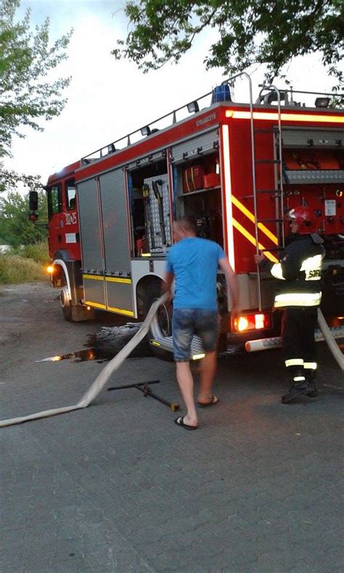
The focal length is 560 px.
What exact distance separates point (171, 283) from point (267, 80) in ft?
26.3

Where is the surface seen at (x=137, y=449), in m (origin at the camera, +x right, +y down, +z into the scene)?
(-0.26, 1.25, 4.31)

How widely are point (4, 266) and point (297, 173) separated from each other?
719 inches

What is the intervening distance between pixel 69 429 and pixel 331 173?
151 inches

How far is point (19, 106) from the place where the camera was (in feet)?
55.4

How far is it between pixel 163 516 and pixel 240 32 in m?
9.73

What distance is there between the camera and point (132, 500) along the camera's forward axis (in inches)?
137

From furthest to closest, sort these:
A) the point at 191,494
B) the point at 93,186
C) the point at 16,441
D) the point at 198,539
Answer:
the point at 93,186
the point at 16,441
the point at 191,494
the point at 198,539

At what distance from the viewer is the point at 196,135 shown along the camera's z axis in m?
5.86

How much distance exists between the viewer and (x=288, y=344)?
17.3ft

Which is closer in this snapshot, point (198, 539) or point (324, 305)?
point (198, 539)

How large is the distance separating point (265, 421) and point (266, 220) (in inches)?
79.3

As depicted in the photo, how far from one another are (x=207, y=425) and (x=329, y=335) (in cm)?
164

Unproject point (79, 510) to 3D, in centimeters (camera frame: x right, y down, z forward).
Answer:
(-55, 135, 337)

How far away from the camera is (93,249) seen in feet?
30.9

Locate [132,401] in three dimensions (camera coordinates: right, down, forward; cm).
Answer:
(-39, 114, 557)

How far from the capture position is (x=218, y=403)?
536cm

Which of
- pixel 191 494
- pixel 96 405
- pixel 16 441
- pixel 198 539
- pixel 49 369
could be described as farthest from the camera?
pixel 49 369

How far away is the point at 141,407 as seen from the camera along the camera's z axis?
5363 mm

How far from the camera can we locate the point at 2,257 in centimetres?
2345

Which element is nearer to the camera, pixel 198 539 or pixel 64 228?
pixel 198 539

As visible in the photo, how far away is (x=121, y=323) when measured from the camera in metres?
11.2

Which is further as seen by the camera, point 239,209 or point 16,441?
point 239,209
